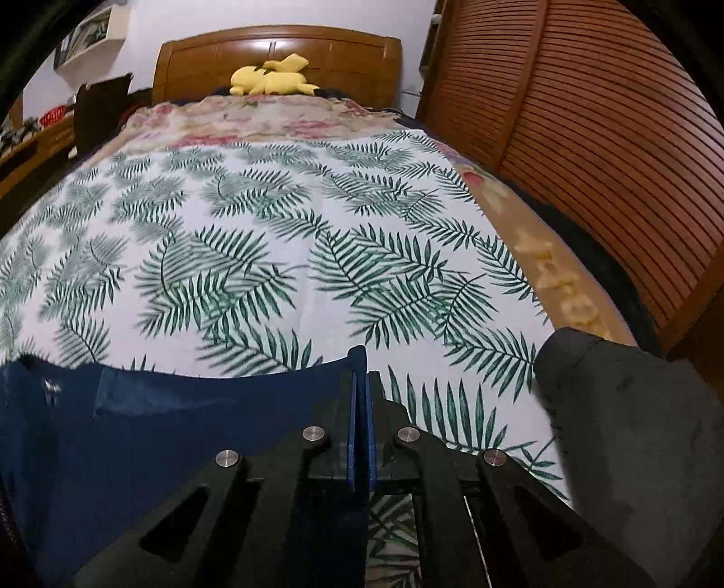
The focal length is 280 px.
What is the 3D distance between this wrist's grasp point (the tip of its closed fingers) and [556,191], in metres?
0.771

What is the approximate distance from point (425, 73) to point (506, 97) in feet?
2.860

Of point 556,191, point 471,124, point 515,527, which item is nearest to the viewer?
point 515,527

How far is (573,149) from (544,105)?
0.186 meters

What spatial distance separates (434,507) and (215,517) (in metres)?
0.049

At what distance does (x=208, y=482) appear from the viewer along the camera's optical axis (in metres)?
0.053

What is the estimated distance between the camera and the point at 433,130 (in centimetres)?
116.7

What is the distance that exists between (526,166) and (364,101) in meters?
1.048

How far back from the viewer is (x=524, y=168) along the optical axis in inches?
26.29

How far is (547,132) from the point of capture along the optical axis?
54.4 centimetres

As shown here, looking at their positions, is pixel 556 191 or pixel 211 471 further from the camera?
pixel 556 191

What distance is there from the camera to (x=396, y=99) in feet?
4.183

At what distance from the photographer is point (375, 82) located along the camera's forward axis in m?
1.183

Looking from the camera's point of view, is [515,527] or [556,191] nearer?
[515,527]

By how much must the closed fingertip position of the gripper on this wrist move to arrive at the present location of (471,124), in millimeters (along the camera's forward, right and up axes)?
(746, 438, 776)

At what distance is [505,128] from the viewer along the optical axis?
70.3 cm

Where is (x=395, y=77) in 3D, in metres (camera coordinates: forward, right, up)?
(1.185, 0.196, 1.327)

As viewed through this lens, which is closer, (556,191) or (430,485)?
(430,485)

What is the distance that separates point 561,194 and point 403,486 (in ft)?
2.611

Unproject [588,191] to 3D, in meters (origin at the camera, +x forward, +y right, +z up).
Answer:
(0.468, 0.553, 0.288)

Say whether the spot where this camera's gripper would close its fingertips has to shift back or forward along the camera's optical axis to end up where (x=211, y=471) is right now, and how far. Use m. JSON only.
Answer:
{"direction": "back", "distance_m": 0.072}

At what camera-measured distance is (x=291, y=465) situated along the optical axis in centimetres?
6.3

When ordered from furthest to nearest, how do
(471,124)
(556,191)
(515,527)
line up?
(471,124) > (556,191) > (515,527)

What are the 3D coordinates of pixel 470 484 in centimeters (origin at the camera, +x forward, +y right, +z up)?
(6.1, 3.0, -4.8)

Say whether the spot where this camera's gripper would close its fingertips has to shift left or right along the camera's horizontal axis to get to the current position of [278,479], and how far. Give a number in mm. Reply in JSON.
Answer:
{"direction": "left", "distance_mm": 21}

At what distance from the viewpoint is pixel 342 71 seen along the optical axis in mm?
1104

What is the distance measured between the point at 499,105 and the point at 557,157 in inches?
13.52
